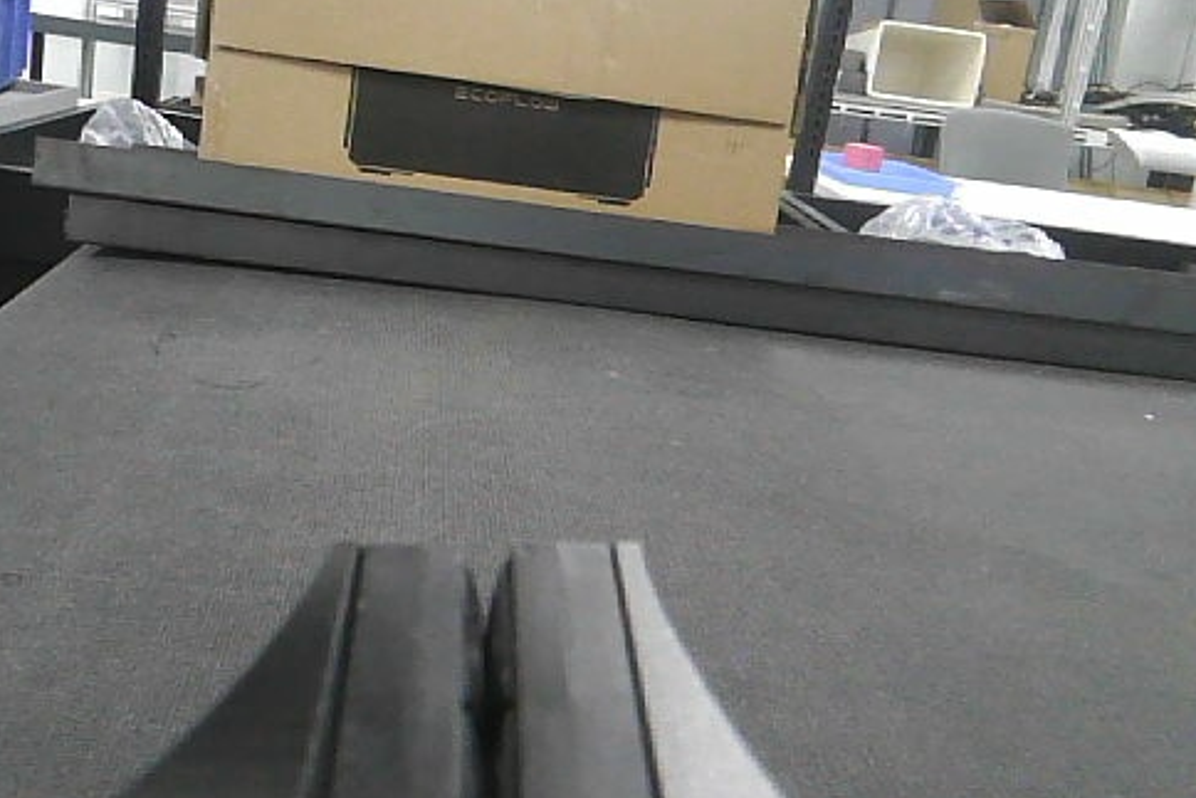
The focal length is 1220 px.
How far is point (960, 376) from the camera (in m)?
0.893
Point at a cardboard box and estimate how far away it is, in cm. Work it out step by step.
Location: (406, 45)
Endpoints: (214, 17), (797, 96)
Apparent span = sqrt((797 - 214)**2 + (96 - 17)**2) = 588 px
True span ~ 44.6 cm
Depth = focal length * true span / apparent span = 1220 * 44.6 / 588 = 92.5 cm
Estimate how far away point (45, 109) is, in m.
1.570
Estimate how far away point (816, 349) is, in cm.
91.8
